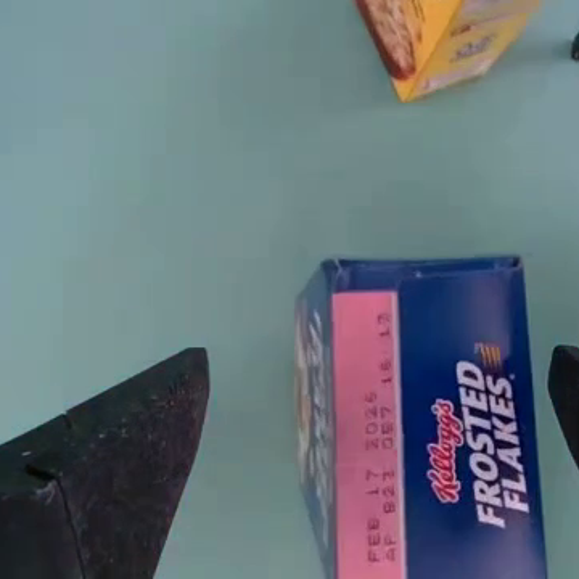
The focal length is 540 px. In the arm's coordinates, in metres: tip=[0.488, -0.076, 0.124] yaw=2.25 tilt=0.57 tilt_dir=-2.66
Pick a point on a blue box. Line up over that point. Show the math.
Blue box: at (427, 420)
Spot straight below the gripper: (410, 374)
Gap right in the image ≈ -0.001 m
Gap up in the image ≈ -0.009 m
Image right, in the arm's axes = (cos(yaw), sin(yaw)) = (cos(2.25), sin(2.25)) = (-0.628, 0.778)
Image up, in the arm's axes = (-sin(yaw), cos(yaw)) = (-0.778, -0.628)
Move = gap right * image right + gap up * image up = -0.001 * (-0.628, 0.778) + (-0.009) * (-0.778, -0.628) = (0.008, 0.005) m
Target = tip + move = (0.488, -0.076) + (0.008, 0.005) = (0.496, -0.071) m
Length of the move = sqrt(0.008^2 + 0.005^2) = 0.009 m
Lined up to begin with (within 0.02 m)? 0.009 < 0.02, so yes
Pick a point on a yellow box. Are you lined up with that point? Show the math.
Yellow box: at (447, 39)
Spot straight below the gripper: (410, 374)
Gap right in the image ≈ 0.028 m
Gap up in the image ≈ 0.121 m
Image right, in the arm's axes = (cos(yaw), sin(yaw)) = (cos(2.25), sin(2.25)) = (-0.628, 0.778)
Image up, in the arm's axes = (-sin(yaw), cos(yaw)) = (-0.778, -0.628)
Move = gap right * image right + gap up * image up = 0.028 * (-0.628, 0.778) + 0.121 * (-0.778, -0.628) = (-0.112, -0.054) m
Target = tip + move = (0.488, -0.076) + (-0.112, -0.054) = (0.376, -0.130) m
Length of the move = sqrt((-0.112)^2 + (-0.054)^2) = 0.124 m
Lined up (within 0.02 m)? 0.124 >= 0.02, so no
